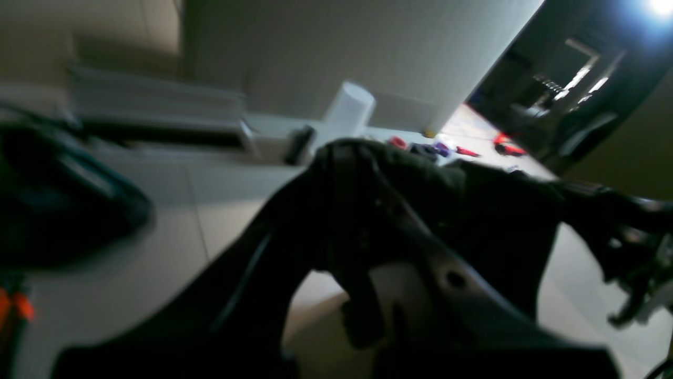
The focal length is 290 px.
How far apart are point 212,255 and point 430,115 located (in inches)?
28.28

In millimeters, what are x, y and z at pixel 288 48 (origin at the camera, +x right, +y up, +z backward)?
(-91, 243, -482)

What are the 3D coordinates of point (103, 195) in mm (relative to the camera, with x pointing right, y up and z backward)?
(-227, -3, -270)

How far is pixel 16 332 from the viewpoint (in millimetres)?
211

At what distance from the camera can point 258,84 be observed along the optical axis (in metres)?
0.50

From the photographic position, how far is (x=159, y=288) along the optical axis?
27.9 cm

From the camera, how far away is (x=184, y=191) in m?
0.37

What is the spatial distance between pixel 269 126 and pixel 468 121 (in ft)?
3.60

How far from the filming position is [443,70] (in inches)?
28.31

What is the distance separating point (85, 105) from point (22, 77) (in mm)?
119

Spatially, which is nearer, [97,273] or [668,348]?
[97,273]

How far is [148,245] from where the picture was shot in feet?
1.00

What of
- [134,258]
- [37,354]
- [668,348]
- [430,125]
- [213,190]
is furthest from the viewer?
[430,125]

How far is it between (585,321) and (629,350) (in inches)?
3.59

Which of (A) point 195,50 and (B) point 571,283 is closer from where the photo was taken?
(A) point 195,50

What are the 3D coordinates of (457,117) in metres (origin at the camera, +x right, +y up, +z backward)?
(0.520, 0.339, -1.292)

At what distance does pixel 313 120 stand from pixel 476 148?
721 mm

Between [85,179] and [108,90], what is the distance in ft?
0.56

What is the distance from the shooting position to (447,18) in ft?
1.98

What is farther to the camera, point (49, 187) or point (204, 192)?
point (204, 192)

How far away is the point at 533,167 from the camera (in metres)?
1.20

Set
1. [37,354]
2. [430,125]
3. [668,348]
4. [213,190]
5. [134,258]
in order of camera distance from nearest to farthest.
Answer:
[37,354]
[134,258]
[213,190]
[668,348]
[430,125]

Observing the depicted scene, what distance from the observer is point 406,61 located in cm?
63.6
